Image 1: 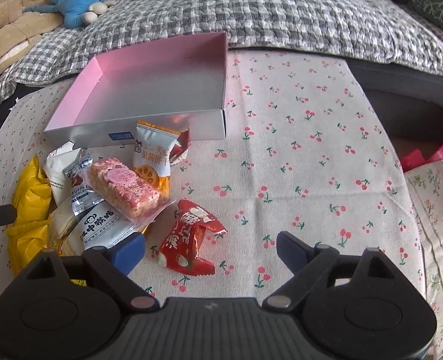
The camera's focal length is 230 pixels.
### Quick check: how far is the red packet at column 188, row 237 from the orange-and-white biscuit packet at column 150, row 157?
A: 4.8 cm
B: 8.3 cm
B

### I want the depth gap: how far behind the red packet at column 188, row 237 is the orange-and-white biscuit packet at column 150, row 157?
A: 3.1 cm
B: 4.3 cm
A

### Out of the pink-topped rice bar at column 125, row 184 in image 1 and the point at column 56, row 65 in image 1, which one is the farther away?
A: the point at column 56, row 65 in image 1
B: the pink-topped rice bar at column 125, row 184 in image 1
A

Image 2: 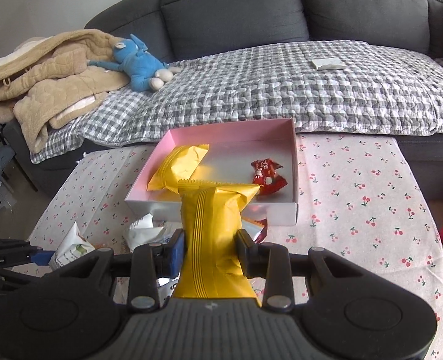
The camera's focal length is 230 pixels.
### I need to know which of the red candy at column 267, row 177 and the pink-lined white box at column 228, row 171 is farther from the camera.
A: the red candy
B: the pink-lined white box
B

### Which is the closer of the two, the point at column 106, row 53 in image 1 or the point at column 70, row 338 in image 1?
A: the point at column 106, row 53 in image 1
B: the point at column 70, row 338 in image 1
B

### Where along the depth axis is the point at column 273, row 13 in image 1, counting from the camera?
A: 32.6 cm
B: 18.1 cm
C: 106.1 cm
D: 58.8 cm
A

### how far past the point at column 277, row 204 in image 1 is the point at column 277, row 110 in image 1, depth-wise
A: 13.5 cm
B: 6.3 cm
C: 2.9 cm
B

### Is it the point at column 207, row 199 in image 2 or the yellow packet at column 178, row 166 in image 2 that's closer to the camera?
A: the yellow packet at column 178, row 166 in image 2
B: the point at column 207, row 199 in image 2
B

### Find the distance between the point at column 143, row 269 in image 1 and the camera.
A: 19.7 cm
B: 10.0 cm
A

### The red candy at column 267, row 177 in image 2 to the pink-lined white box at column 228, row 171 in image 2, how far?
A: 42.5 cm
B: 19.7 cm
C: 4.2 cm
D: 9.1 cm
D

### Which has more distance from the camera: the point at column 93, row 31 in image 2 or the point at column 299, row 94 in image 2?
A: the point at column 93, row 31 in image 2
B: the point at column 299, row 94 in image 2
A

